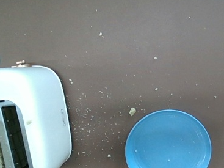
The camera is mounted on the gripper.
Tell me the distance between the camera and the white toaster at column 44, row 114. 43.1 centimeters
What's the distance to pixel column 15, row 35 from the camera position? 56.1 centimeters
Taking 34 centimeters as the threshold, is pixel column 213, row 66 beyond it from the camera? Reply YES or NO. YES
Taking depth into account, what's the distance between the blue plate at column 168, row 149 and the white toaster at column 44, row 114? 28.9 centimeters
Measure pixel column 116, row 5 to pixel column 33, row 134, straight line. 31.6 centimeters
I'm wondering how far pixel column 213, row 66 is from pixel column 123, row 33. 21.4 centimeters
